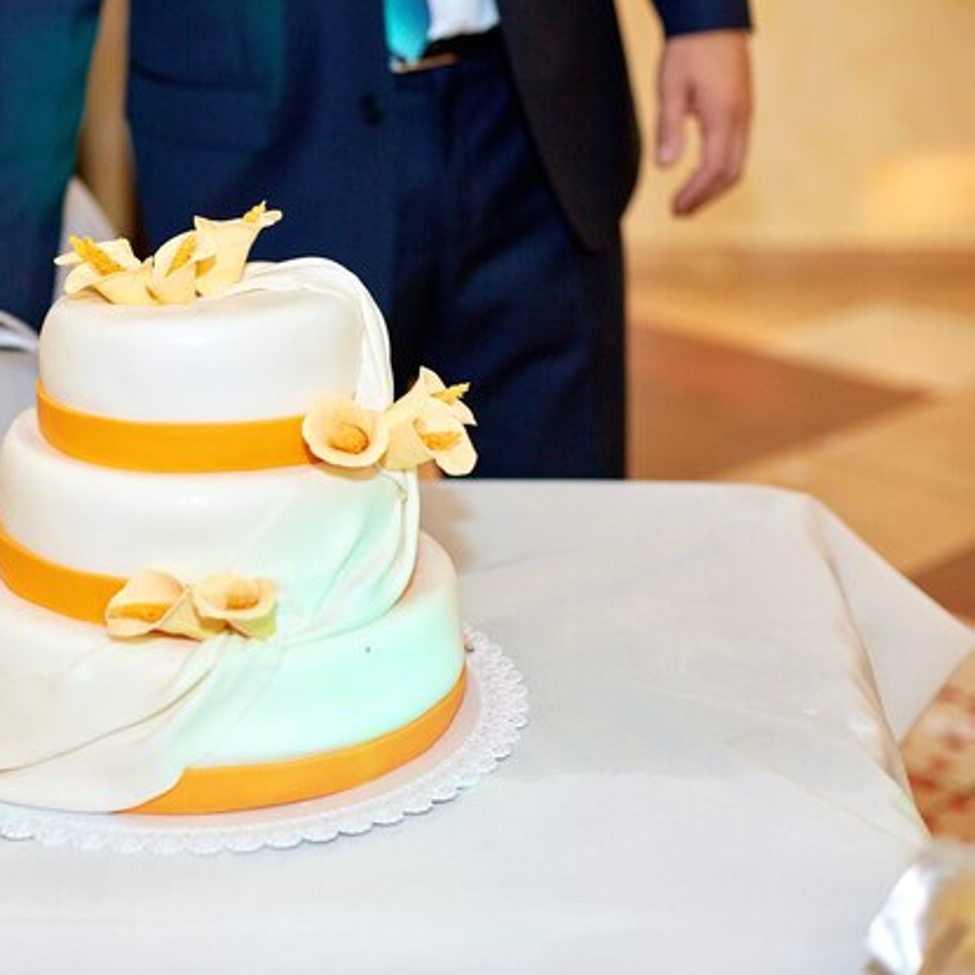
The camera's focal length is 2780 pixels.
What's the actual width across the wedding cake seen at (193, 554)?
1.0 ft
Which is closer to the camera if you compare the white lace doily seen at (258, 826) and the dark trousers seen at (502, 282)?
the white lace doily
